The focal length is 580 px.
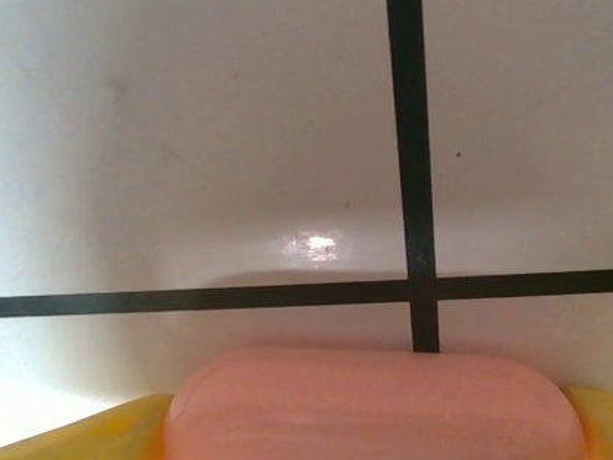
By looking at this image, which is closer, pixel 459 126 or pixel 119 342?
pixel 459 126

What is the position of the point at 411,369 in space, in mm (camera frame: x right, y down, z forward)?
(15, 20, 81)

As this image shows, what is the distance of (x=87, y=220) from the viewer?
0.083 meters

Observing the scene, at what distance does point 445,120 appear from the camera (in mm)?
68

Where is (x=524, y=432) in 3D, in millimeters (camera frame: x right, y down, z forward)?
(28, 26, 74)

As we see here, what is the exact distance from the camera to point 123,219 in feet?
0.269

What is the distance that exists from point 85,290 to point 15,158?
0.022 meters

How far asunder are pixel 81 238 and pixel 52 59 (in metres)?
0.025

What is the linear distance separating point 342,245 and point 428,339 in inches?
0.81

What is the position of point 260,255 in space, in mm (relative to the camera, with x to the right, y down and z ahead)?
(-6, 4, 82)

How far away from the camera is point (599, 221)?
0.236 feet

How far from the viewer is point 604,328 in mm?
80

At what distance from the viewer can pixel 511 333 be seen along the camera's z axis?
8.3 cm

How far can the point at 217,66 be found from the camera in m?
0.069

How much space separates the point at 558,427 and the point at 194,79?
6.4cm

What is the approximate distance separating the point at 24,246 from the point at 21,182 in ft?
0.036

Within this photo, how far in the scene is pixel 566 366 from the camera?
3.35 inches

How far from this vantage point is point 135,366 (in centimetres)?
9.7

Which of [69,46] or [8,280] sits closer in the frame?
[69,46]
